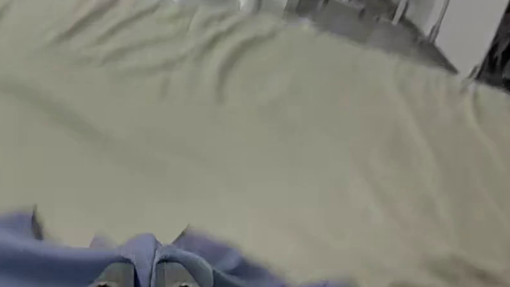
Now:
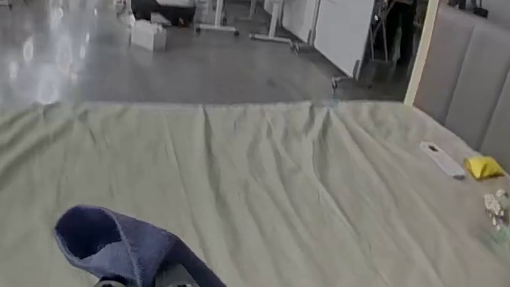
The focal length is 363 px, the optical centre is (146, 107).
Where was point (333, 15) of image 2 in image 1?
[460, 16]
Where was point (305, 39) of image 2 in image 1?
[426, 34]
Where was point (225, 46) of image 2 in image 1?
[350, 23]
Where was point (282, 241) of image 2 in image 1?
[460, 163]
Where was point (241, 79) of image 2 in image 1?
hidden
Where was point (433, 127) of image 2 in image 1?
out of view
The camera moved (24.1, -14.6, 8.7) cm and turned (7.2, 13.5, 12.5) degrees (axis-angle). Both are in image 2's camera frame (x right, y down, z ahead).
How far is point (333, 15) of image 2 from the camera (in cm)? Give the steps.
In image 1: (460, 16)
Lens distortion: too large to triangulate
Depth ≈ 291.5 cm
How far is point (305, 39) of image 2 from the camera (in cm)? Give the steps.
In image 1: (426, 34)
Lens distortion: too large to triangulate
Depth ≈ 352.2 cm
